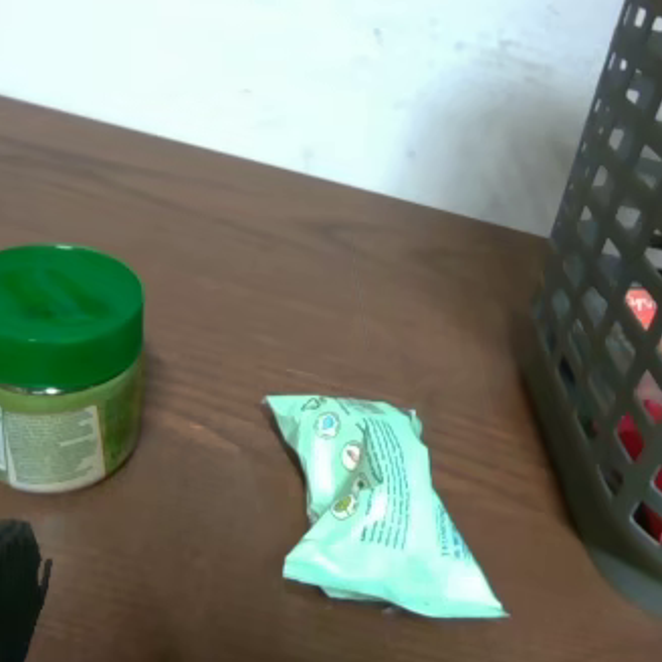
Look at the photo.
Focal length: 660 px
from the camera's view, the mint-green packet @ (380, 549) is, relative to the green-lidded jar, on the right.
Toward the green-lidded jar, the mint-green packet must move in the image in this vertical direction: up.
